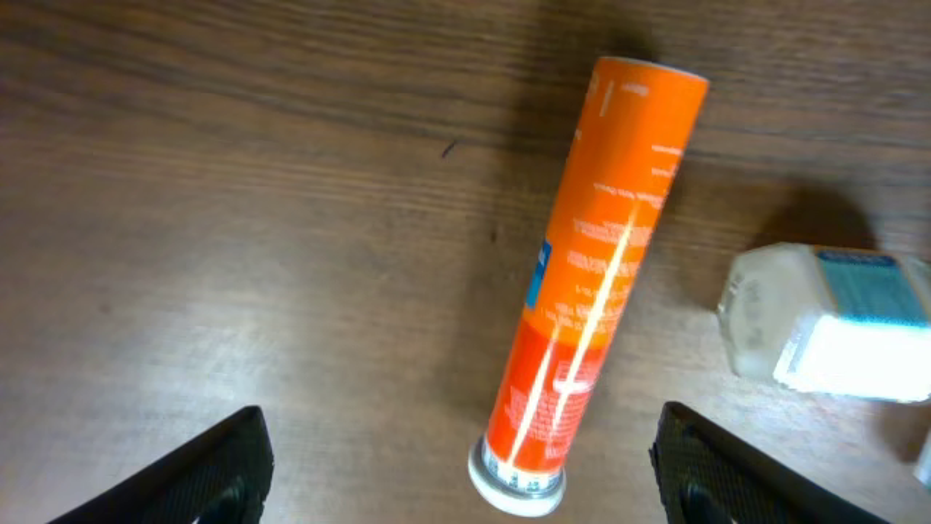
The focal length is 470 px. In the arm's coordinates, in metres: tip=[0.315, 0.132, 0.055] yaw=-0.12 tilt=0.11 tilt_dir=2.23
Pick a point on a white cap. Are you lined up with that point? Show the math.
White cap: pixel (496, 494)
Where the gripper would land: (481, 286)
Offset right in the image ≈ 0.007 m
Offset up in the image ≈ -0.058 m
Image right, in the arm's axes = (cos(yaw), sin(yaw)) = (cos(-0.12), sin(-0.12)) = (0.993, -0.120)
Image up, in the arm's axes = (-sin(yaw), cos(yaw)) = (0.120, 0.993)
Move = offset right × image right + offset up × image up = 0.007 × (0.993, -0.120) + (-0.058) × (0.120, 0.993) = (0.000, -0.058) m
New position = tip + move = (0.315, 0.132) + (0.000, -0.058) = (0.315, 0.074) m
Length of the move = √(0.000² + (-0.058)²) = 0.058 m
Lined up (within 0.02 m)? 0.058 ≥ 0.02, so no
